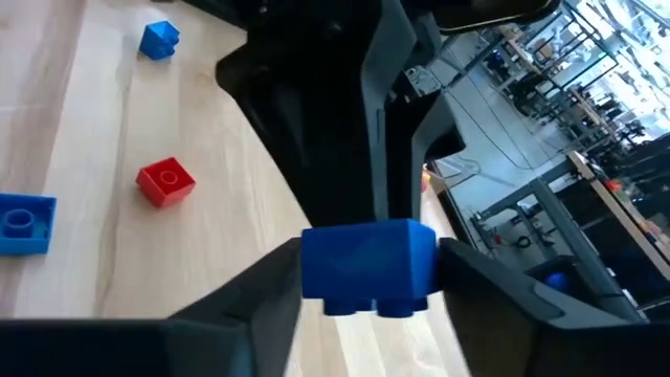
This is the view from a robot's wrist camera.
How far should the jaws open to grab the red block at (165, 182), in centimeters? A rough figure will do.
4 centimeters
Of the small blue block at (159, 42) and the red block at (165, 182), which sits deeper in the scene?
the small blue block
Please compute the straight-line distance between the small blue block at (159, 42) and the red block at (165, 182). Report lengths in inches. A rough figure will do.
7 inches
